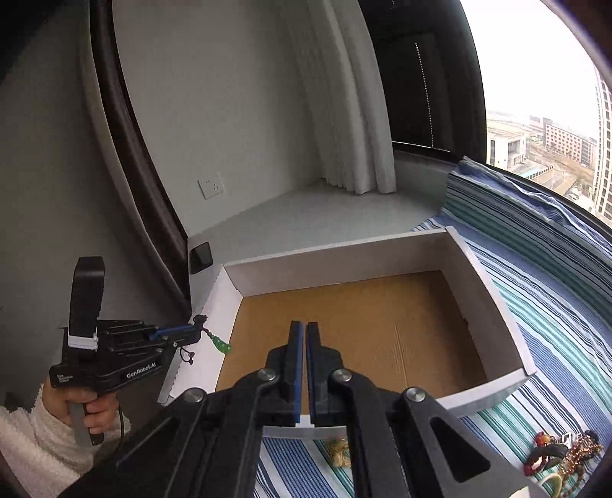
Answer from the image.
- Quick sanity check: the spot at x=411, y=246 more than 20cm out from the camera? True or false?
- true
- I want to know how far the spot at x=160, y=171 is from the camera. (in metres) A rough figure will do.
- around 0.73m
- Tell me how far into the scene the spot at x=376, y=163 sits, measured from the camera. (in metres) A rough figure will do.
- around 0.72m
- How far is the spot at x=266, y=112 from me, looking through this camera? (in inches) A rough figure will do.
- around 31in
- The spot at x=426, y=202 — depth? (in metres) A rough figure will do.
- around 0.65m
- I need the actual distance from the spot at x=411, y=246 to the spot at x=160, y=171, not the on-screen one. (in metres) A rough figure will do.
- around 0.89m
